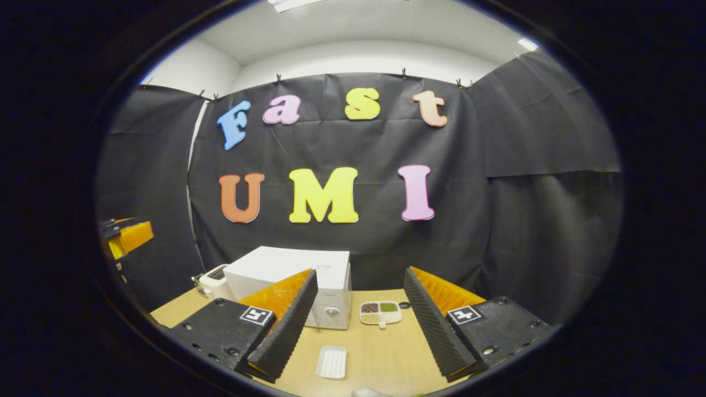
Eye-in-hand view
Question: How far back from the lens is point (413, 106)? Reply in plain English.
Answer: Depth: 84 cm.

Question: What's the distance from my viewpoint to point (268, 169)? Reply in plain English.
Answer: Maybe 86 cm.

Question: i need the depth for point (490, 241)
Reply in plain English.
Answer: 79 cm.

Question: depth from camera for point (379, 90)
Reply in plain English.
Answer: The depth is 84 cm.

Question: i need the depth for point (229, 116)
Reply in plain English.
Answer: Around 81 cm.

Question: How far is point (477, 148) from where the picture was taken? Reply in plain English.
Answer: Point (477, 148) sits about 80 cm away.

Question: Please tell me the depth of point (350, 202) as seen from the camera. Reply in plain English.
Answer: I'd estimate 88 cm.

